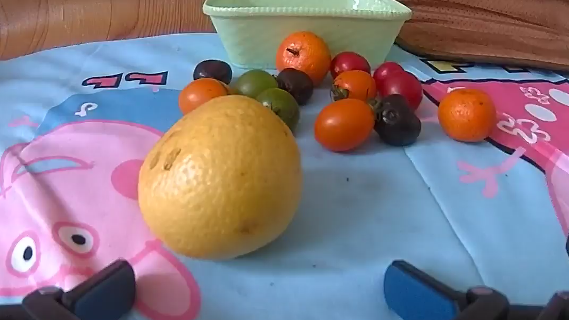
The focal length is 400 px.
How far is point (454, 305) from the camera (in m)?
0.094
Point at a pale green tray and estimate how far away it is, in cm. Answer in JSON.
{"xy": [253, 17], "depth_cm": 28.1}
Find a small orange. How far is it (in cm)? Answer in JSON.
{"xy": [466, 112], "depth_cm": 21.3}
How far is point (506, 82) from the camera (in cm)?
30.9
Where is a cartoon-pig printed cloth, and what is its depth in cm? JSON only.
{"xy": [10, 193], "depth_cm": 18.8}
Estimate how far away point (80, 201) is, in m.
0.188
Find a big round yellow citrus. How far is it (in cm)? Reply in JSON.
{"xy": [221, 181], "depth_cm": 12.7}
